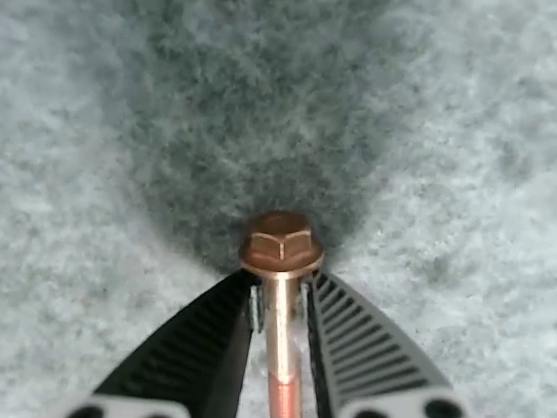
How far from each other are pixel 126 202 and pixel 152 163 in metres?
0.013

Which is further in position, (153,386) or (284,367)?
(284,367)

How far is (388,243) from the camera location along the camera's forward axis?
134 mm

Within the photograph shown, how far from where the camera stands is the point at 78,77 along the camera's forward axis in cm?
11.0

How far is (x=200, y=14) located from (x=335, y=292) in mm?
77

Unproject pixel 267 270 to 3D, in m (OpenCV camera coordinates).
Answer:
(-0.003, 0.016, 0.116)

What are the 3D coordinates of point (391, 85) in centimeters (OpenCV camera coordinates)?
(3.1, -3.3, 11.9)

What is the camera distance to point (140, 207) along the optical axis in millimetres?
122

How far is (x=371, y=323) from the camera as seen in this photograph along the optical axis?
0.332ft

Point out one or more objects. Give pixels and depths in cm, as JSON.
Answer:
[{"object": "bolt", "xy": [282, 322], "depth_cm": 12.1}]

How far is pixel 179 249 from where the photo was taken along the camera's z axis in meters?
0.127

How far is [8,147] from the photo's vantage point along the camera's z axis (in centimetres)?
11.4

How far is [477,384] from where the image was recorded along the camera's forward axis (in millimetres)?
155

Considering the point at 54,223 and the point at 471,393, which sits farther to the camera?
the point at 471,393

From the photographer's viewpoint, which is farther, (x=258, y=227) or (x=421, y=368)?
(x=258, y=227)

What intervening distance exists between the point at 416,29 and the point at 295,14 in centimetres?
3.2

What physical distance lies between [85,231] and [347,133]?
78mm

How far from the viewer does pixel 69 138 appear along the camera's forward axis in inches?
4.51
